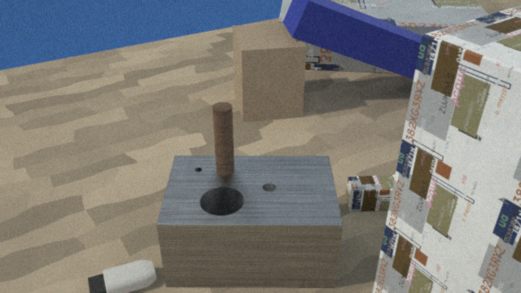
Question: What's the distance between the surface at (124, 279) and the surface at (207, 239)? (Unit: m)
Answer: 0.062m

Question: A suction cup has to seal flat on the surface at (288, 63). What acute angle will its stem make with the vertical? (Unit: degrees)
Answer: 90 degrees

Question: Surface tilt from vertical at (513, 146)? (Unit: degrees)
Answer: 0 degrees

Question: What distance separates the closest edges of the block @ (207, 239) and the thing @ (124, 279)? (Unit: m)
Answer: 0.006m

